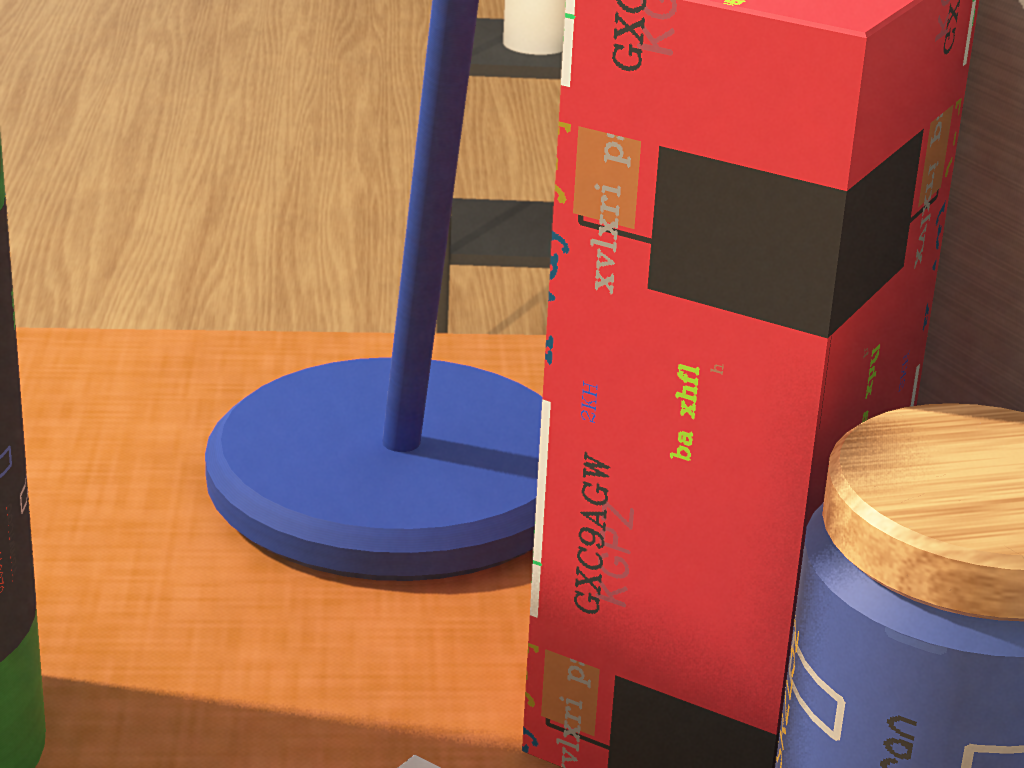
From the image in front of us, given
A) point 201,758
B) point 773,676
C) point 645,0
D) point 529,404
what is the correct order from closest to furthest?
point 645,0 → point 773,676 → point 201,758 → point 529,404

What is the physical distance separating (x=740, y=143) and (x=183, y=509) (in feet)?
0.873

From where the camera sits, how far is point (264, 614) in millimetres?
580

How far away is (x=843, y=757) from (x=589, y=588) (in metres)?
0.095

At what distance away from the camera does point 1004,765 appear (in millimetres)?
404

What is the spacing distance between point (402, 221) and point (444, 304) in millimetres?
689

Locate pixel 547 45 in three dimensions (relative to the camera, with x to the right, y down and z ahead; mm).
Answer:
(39, -375, 2252)

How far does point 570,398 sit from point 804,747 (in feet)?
0.325

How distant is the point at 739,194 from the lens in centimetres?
43.2

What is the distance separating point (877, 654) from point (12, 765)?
0.732 ft

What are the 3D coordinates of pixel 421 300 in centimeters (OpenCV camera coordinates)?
(-2.6, -2.4, 58.7)

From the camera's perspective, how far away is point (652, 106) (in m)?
0.435

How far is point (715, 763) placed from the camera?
49.6 cm

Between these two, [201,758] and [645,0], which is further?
[201,758]

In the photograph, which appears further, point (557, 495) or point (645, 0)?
point (557, 495)

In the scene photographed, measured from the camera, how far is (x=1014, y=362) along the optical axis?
48.4 centimetres

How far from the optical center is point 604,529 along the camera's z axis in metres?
0.486

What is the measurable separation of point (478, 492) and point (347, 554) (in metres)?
0.046

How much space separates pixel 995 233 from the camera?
0.480 meters

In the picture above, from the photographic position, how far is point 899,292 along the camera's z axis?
47.4cm

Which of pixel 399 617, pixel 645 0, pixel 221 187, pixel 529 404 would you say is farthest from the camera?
pixel 221 187

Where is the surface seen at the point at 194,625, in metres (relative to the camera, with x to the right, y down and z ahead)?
(-0.090, 0.068, 0.574)

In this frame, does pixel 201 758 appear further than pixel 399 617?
No
